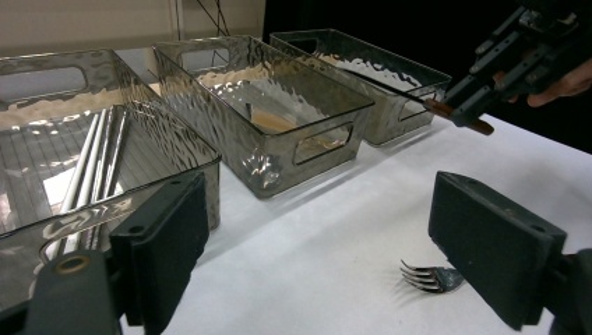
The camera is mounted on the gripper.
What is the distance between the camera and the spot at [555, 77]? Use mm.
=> 246 millimeters.
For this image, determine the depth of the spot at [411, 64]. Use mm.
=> 490 millimeters.
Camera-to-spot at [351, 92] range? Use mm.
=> 360 millimeters.
